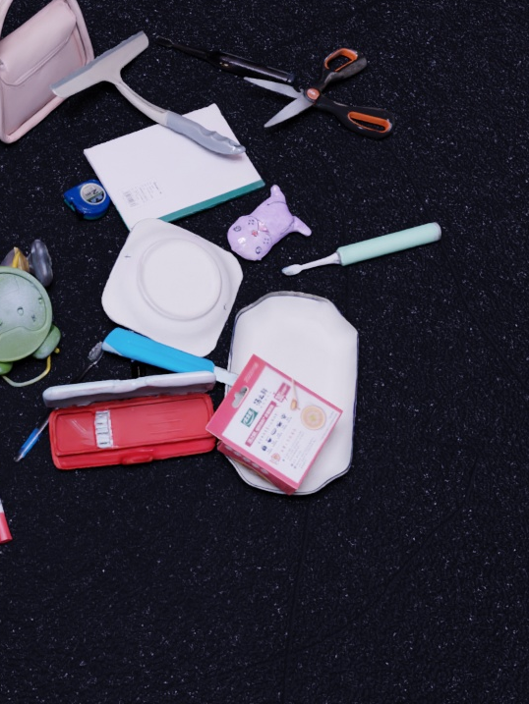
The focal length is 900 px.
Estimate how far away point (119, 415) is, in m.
1.01
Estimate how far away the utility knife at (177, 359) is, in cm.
111.6
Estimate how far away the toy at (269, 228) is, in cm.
120.7
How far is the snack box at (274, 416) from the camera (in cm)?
106.3
